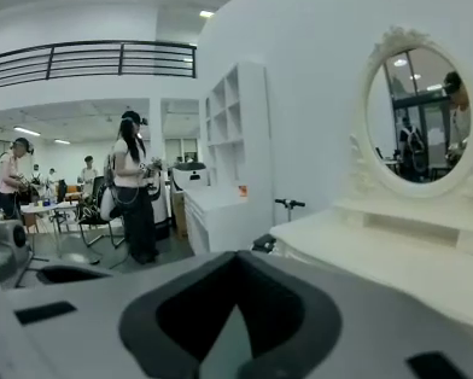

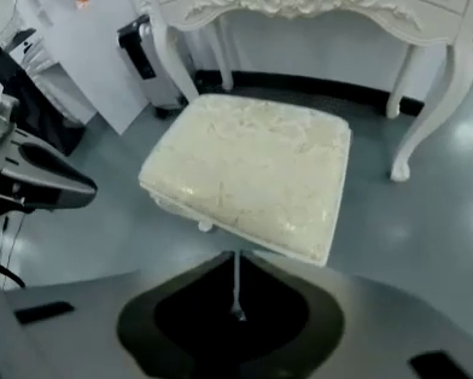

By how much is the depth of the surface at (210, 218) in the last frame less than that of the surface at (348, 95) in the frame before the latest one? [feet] 1.6 feet
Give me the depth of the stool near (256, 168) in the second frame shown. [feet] Approx. 0.9 feet
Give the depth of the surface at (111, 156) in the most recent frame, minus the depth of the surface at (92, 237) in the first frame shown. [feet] -4.8 feet
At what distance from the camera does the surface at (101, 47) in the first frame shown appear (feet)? Approx. 7.4 feet
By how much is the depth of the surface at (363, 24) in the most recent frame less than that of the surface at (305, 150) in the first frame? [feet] 2.0 feet
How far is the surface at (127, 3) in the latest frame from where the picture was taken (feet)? Approx. 2.1 feet
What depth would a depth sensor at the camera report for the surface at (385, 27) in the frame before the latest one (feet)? Approx. 1.5 feet
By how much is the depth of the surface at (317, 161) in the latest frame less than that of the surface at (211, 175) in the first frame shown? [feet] 6.3 feet
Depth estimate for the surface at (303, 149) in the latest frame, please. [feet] Approx. 0.9 feet
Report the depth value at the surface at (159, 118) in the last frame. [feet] Approx. 3.3 feet
